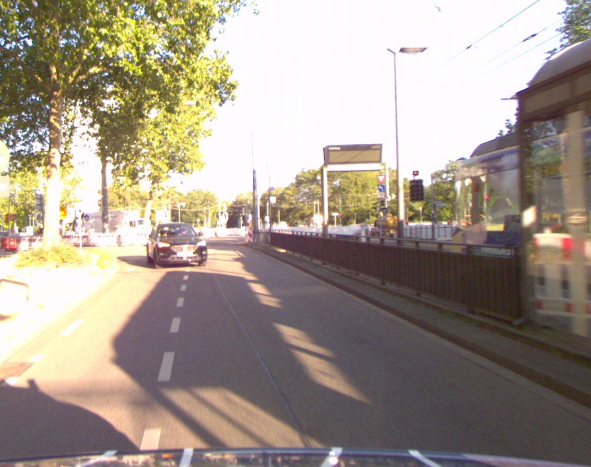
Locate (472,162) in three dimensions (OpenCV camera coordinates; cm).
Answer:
(375, -161, 1130)

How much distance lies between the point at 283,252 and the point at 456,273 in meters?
12.8

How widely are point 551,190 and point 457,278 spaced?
11.2 feet

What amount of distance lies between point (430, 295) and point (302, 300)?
2.59 meters

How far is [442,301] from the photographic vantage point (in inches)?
276

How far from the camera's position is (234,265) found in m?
16.1

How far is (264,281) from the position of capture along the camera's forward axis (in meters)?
11.8

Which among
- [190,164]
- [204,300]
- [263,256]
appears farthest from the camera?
[190,164]

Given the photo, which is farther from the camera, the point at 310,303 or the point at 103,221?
the point at 103,221

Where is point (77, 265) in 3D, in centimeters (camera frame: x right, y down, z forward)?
(-710, 103, 1292)

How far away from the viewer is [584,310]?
16.0ft

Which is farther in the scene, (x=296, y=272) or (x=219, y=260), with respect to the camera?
(x=219, y=260)

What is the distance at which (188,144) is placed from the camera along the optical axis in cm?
2919

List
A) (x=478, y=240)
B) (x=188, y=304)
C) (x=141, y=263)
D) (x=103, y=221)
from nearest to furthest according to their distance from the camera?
1. (x=188, y=304)
2. (x=478, y=240)
3. (x=141, y=263)
4. (x=103, y=221)

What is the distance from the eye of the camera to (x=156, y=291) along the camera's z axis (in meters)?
10.5

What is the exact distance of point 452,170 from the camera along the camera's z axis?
481 inches

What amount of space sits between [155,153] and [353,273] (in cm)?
2214

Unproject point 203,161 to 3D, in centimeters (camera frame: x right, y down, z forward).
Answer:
(-776, -575, 3430)

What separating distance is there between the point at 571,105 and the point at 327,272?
801 cm

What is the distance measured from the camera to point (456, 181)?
1202 cm

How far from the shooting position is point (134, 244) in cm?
3232

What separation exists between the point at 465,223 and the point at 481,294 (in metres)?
5.63

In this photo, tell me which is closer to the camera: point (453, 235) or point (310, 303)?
point (310, 303)
